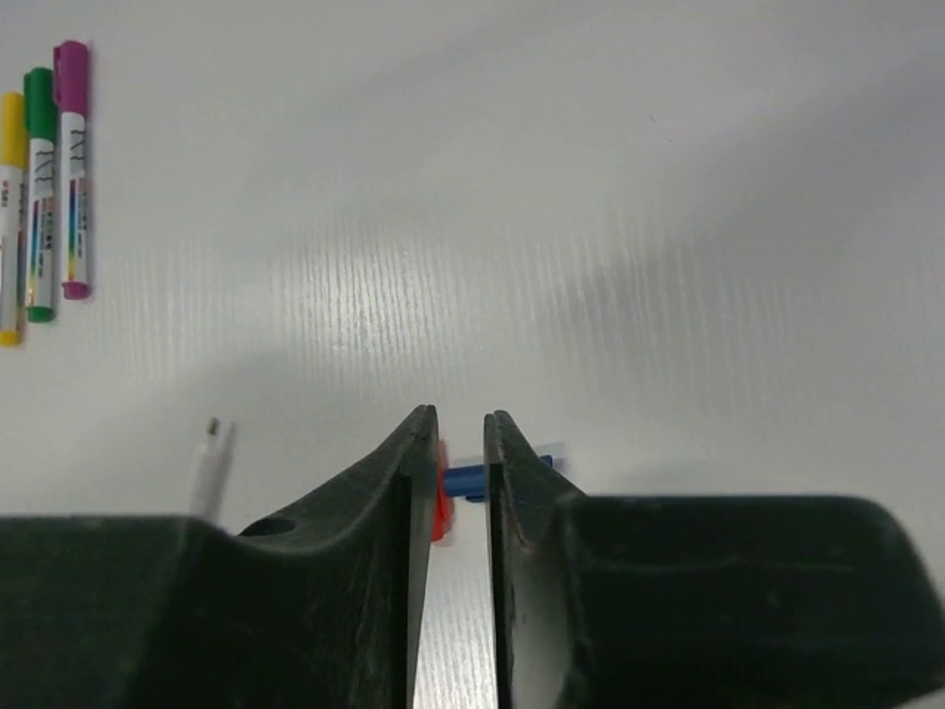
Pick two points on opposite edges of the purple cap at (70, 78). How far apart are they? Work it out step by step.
Real span ≈ 3.8 cm
Endpoints: (70, 42), (70, 111)
Span in pixels = 111 - 42 = 69 px
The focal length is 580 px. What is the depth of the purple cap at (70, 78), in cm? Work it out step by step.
Depth = focal length · real span / span in pixels = 580 · 3.8 / 69 = 31.9 cm
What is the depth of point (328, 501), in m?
0.086
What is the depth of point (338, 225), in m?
0.250
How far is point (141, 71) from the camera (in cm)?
30.0
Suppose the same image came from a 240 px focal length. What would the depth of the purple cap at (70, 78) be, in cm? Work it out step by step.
Depth = focal length · real span / span in pixels = 240 · 3.8 / 69 = 13.2 cm
